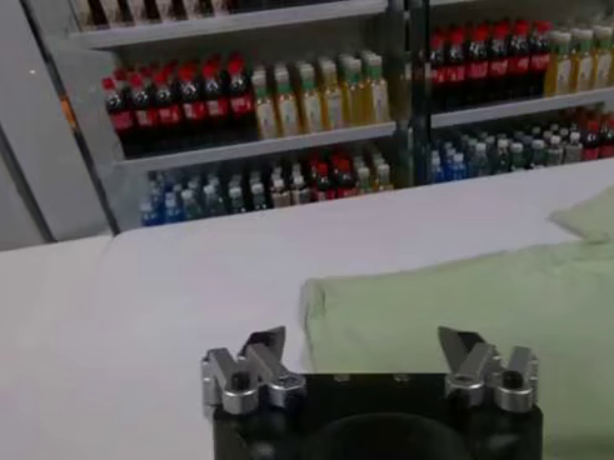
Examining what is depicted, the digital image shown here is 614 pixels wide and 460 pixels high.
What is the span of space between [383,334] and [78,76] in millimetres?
1203

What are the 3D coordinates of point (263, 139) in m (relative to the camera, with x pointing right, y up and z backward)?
(-0.136, 0.287, -1.331)

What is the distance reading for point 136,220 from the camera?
149.0 centimetres

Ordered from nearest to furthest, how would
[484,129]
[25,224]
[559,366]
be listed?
[559,366], [484,129], [25,224]

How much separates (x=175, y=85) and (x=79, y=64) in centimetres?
26.2

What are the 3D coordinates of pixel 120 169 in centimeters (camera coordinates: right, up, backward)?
(-58.1, 19.0, -134.1)

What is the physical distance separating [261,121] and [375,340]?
1.038 m

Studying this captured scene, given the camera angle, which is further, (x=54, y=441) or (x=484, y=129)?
(x=484, y=129)

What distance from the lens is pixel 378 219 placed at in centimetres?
59.5

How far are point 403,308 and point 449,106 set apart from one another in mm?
1094

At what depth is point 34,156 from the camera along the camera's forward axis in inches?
76.02

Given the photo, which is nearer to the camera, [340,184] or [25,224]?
[340,184]

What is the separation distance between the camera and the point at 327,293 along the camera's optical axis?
46.5cm

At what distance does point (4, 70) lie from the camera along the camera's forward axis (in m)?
1.757

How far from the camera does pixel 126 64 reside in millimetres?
1504

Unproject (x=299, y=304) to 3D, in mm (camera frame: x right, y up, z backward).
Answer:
(-7, -83, -460)

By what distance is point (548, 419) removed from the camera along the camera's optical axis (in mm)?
298

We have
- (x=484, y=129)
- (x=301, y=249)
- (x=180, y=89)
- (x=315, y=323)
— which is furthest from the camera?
(x=484, y=129)

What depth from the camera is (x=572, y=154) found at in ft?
4.635

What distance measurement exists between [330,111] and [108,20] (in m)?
0.671

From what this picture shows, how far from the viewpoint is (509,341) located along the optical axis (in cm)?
36.9

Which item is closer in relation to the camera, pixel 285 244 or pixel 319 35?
pixel 285 244

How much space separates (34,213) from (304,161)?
1.362 meters
